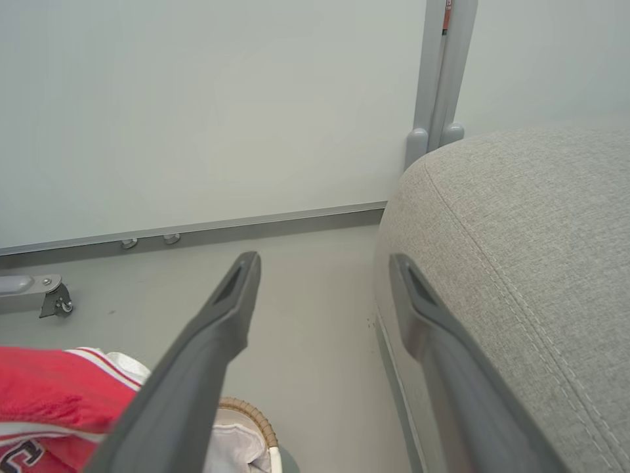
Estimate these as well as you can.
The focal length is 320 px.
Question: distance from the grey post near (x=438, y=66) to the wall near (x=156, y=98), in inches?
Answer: 17.5in.

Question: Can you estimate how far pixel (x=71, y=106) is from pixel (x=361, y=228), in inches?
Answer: 21.8in.

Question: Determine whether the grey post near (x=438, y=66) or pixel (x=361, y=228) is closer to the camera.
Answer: The grey post near (x=438, y=66).

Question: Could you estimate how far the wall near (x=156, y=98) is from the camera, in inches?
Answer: 19.0in.

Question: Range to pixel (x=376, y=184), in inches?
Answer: 24.5in.

